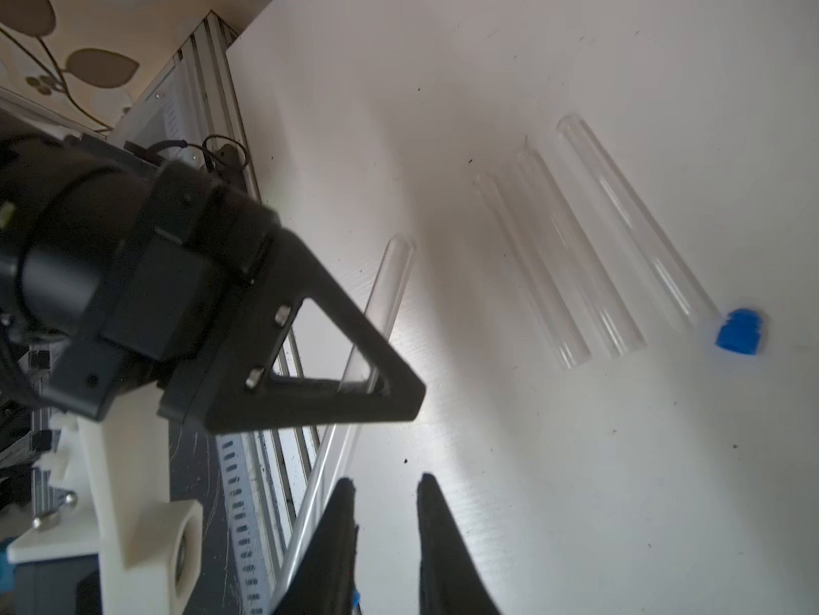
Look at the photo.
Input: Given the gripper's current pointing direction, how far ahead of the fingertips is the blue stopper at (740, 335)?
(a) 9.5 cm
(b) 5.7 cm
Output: (a)
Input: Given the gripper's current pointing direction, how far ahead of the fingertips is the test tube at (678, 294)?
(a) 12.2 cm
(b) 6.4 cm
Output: (a)
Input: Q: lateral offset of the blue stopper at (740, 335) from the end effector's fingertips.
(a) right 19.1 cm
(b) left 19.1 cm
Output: (a)
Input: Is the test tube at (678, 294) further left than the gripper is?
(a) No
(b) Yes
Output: (a)
